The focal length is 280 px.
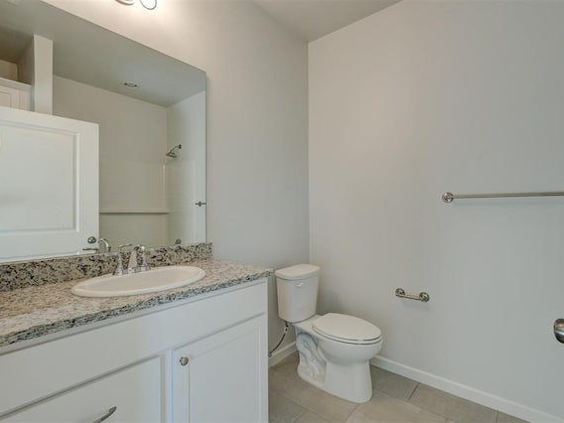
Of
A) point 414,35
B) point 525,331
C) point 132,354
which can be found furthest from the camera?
point 414,35

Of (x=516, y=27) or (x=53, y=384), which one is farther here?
(x=516, y=27)

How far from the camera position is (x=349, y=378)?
1664mm

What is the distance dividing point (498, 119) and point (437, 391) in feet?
5.48

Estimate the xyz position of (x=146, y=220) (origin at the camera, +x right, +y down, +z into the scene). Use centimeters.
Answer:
(-69, 5, 146)

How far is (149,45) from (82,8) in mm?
281

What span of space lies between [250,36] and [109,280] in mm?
1720

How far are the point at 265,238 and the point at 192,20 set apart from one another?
1397 mm

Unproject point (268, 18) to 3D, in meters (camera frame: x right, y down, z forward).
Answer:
(-0.09, -1.39, 2.03)

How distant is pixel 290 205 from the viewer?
2218 mm

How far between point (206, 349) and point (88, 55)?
137 centimetres

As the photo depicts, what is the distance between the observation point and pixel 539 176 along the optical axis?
142 centimetres

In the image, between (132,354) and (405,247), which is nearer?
(132,354)

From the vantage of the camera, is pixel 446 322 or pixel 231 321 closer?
pixel 231 321

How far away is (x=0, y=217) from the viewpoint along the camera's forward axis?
1.04 meters

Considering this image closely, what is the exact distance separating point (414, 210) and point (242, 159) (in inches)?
46.8

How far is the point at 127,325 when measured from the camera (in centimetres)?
87

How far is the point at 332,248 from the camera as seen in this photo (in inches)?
88.8

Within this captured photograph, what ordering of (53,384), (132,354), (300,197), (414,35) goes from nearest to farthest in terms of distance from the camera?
1. (53,384)
2. (132,354)
3. (414,35)
4. (300,197)

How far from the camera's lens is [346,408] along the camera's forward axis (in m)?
1.59

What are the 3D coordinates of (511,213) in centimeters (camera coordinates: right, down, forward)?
(127, 1, 150)

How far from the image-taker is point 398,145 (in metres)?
1.89

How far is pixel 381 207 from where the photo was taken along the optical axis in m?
1.98
